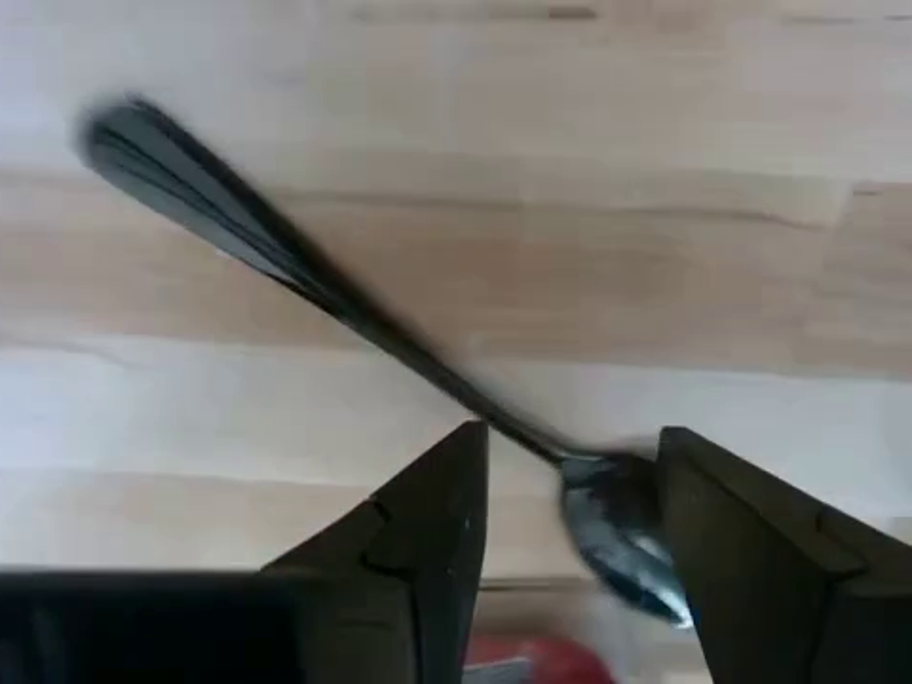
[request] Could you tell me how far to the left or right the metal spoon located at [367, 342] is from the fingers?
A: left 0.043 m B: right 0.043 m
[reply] A
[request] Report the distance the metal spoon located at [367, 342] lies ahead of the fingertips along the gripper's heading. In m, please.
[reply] 0.029 m.
